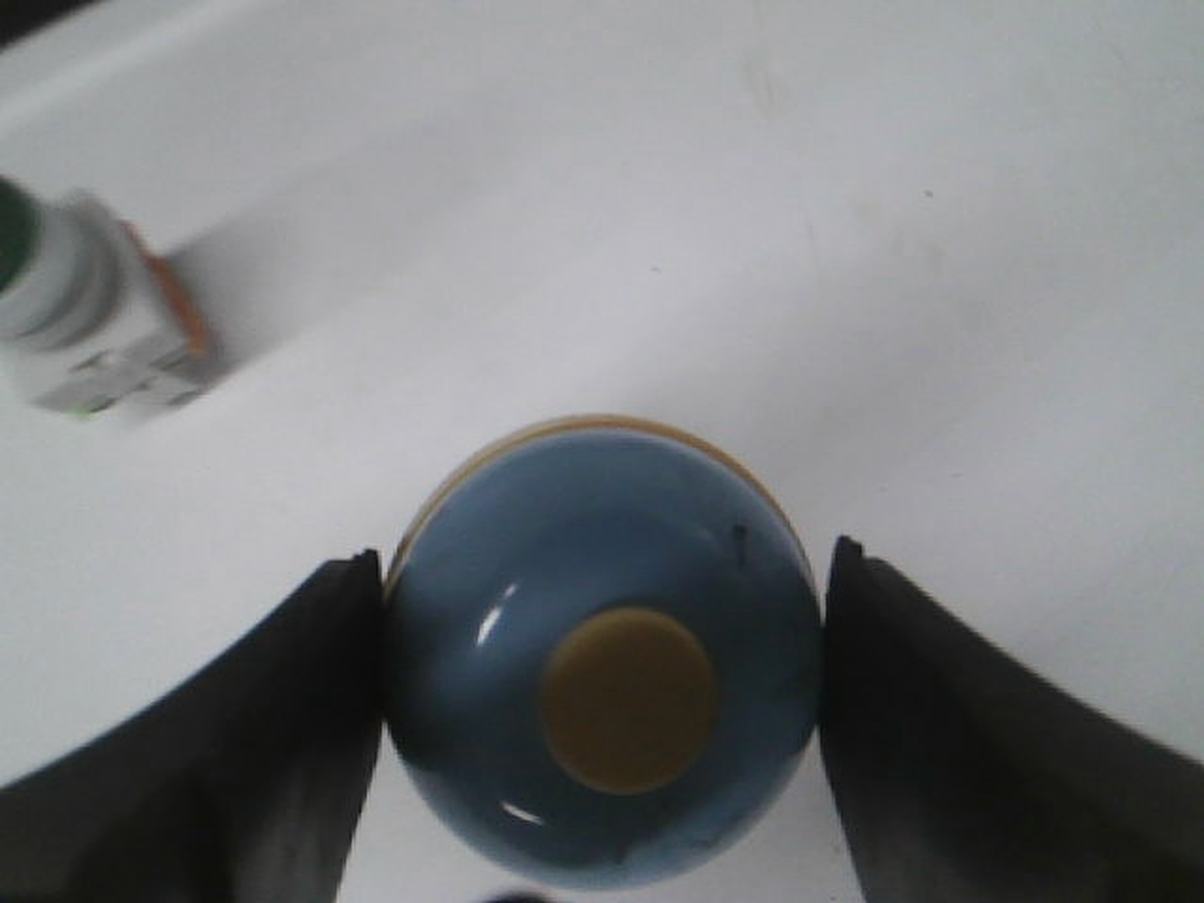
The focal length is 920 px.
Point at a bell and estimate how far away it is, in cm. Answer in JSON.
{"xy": [606, 666], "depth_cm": 9.9}
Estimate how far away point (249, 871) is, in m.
0.082
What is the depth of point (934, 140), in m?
0.267
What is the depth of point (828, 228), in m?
0.259
